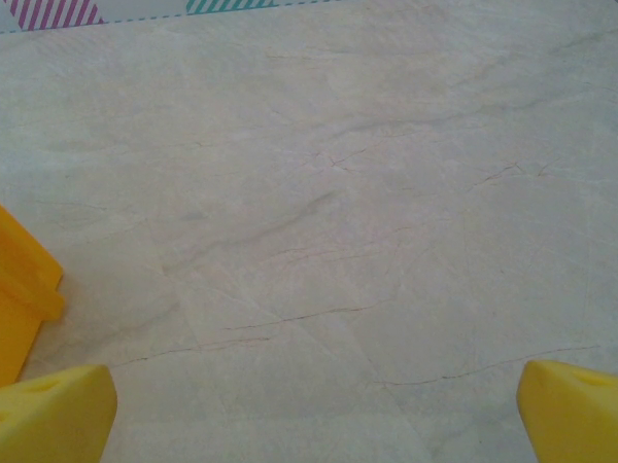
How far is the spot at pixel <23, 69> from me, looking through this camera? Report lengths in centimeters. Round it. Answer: 34 cm.
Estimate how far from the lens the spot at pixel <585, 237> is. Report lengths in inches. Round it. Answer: 7 in.
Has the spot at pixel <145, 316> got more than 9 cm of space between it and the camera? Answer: Yes.
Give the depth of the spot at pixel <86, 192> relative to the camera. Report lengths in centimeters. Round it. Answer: 23 cm.
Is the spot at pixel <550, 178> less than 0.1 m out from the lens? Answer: No.
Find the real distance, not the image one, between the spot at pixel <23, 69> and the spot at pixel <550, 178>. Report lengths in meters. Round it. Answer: 0.40 m.
